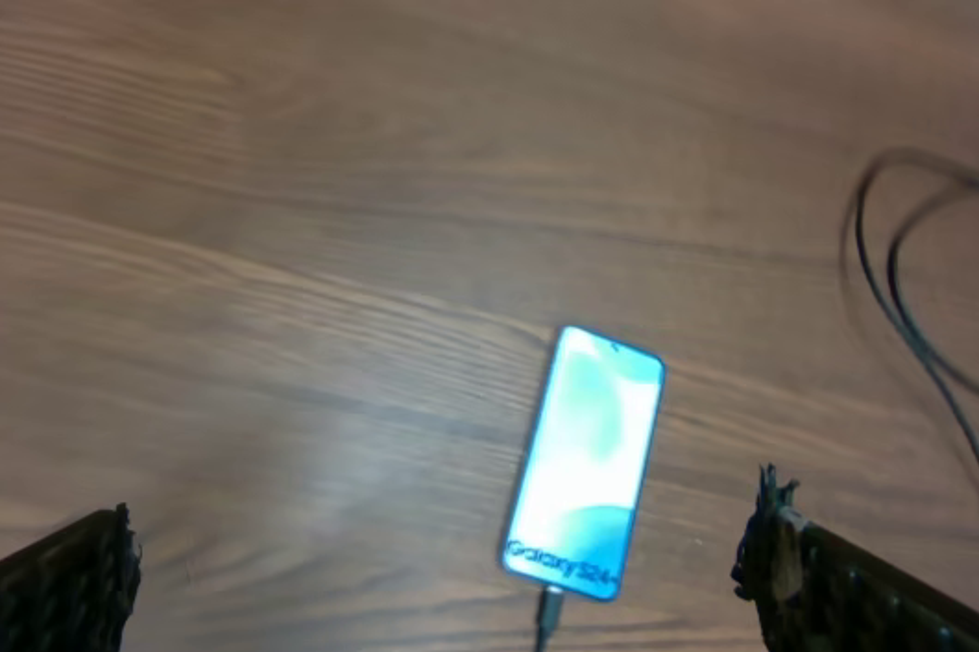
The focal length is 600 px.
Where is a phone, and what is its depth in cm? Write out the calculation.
Pixel: (566, 542)
Endpoints: (556, 584), (620, 344)
Size in pixels = sqrt((620 - 556)**2 + (584 - 344)**2) = 248 px
True size ~ 15.4 cm
Depth = focal length * true size / size in pixels = 600 * 15.4 / 248 = 37.3 cm
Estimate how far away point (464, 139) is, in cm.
41.6
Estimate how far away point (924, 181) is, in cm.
49.2
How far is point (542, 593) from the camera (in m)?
0.35
